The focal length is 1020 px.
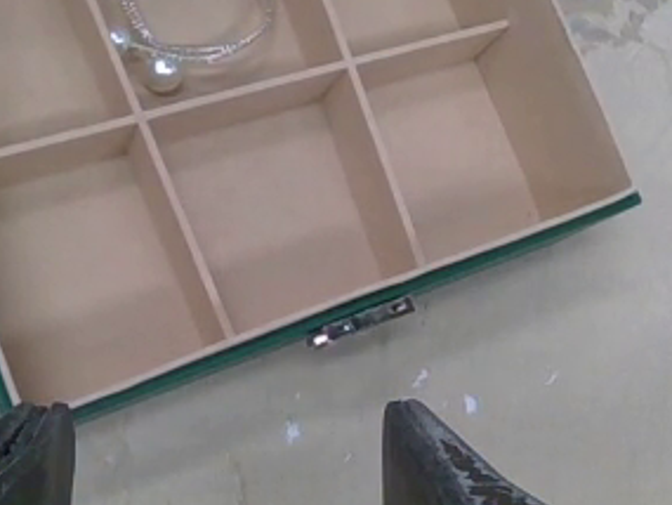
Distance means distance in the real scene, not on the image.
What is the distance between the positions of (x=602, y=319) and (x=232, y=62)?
0.590ft

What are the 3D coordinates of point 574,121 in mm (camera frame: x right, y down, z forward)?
(86, -48, 376)

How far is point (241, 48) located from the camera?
385 mm

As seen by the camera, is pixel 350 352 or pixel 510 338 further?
pixel 510 338

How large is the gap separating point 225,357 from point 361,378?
86mm

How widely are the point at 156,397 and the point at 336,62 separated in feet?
0.44

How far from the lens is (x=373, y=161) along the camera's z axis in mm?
363

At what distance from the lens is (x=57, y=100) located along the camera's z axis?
0.36m

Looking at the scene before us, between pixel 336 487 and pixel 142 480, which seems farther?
pixel 336 487

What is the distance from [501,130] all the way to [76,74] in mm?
170

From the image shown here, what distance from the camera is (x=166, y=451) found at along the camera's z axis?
1.126 feet

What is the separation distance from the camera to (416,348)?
38.4cm

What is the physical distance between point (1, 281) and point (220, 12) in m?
0.13

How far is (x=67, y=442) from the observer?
14.2cm

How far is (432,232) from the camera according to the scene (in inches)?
15.46

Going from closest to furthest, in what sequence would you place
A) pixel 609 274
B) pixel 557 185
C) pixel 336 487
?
pixel 336 487 < pixel 557 185 < pixel 609 274

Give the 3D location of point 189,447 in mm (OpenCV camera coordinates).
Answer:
(-51, 67, 347)

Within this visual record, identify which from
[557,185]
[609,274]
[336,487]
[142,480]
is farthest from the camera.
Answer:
[609,274]

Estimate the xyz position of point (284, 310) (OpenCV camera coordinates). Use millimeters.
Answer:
(-20, 21, 366)

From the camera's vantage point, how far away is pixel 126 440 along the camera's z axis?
1.114ft

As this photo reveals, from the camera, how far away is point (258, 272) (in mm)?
366

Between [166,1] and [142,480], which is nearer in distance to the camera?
[142,480]

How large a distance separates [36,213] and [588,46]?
0.25 meters
